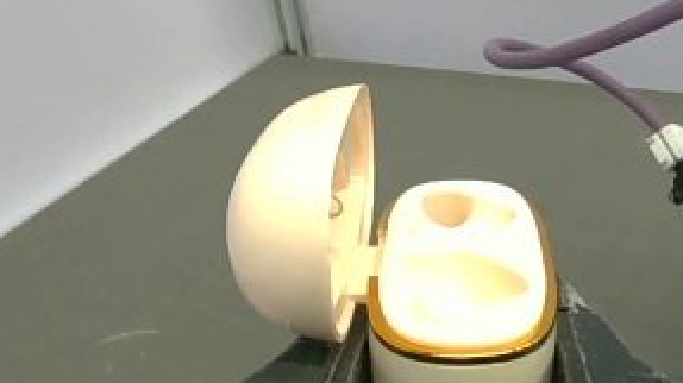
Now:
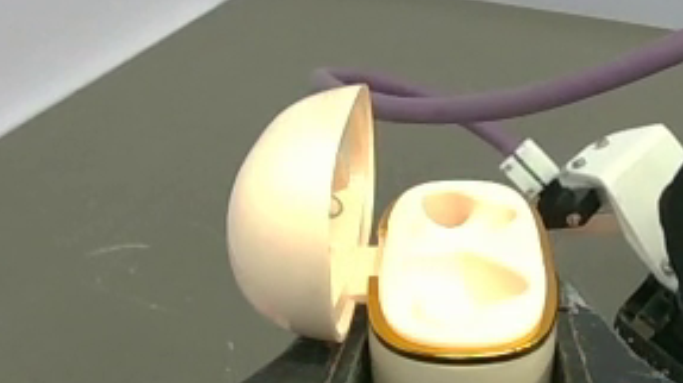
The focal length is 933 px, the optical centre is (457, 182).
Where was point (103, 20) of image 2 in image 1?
[108, 111]
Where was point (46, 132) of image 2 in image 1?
[56, 223]
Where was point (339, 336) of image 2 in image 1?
on the gripper
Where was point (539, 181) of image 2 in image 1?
hidden
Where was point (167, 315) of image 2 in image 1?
out of view
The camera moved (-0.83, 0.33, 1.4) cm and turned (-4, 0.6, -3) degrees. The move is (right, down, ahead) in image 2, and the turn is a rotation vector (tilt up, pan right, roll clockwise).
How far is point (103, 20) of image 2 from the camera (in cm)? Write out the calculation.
In image 1: (108, 111)
Lens distortion: small
With the camera's turn undone = (108, 111) rotated by (4, -0.6, 3) degrees = (100, 26)
Disparity in y = 26 - 20 = 6 px, too small to triangulate
Depth ~ 85.1 cm
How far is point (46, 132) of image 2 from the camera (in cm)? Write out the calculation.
In image 1: (56, 223)
Lens distortion: small
With the camera's turn undone = (56, 223) rotated by (4, -0.6, 3) degrees = (44, 136)
Disparity in y = 136 - 132 = 4 px, too small to triangulate
Depth ~ 74.8 cm
